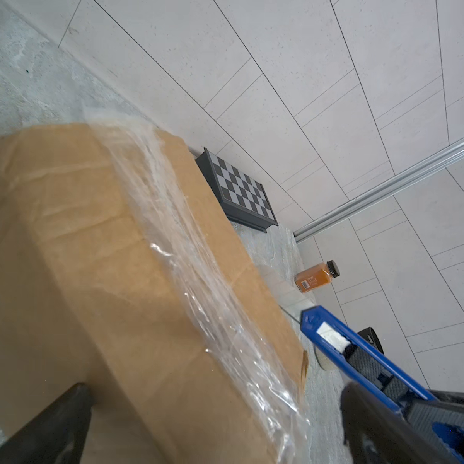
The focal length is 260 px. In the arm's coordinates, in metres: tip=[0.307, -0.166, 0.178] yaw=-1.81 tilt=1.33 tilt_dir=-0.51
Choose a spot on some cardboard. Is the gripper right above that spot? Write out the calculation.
Cardboard: pixel (53, 303)
Spot straight below the gripper: (31, 450)
Error right in the image ≈ -0.057 m (measured parallel to the ground, though from here the point appears right of the landing spot)
Error up in the image ≈ 0.021 m
Image right, in the arm's axes = (cos(yaw), sin(yaw)) = (cos(-1.81), sin(-1.81)) = (-0.237, -0.972)
Image up, in the arm's axes = (-sin(yaw), cos(yaw)) = (0.972, -0.237)
Move = error right × image right + error up × image up = -0.057 × (-0.237, -0.972) + 0.021 × (0.972, -0.237) = (0.034, 0.050) m
Goal = tip + move = (0.307, -0.166) + (0.034, 0.050) = (0.341, -0.116) m
Distance to move = √(0.034² + 0.050²) = 0.060 m
Lined up (within 0.02 m)? 0.060 ≥ 0.02, so no
